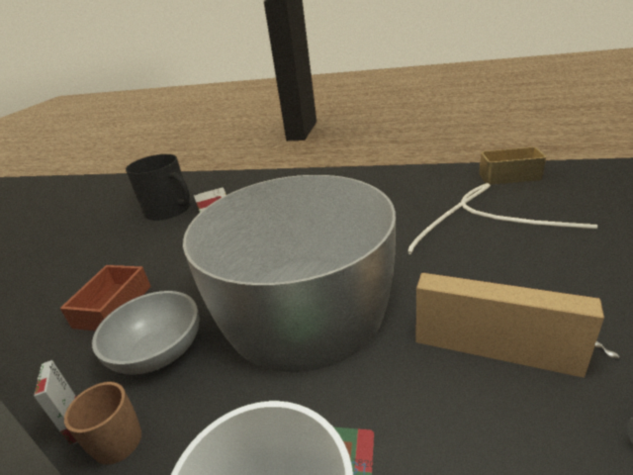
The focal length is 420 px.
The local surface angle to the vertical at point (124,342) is 53°.
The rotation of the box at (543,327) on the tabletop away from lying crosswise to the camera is 23°.
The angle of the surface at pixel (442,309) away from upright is 0°.
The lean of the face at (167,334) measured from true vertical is 90°.
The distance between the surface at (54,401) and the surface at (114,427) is 58 mm.
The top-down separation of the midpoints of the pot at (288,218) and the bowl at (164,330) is 164 mm.
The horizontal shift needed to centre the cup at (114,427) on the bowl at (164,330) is 105 mm.
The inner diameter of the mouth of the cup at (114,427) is 41 mm.
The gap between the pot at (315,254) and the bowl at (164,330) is 14 mm.
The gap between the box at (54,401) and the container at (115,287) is 104 mm.
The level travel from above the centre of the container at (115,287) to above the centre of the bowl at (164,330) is 116 mm.
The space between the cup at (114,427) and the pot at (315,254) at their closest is 94 mm.
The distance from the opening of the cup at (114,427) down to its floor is 44 mm.
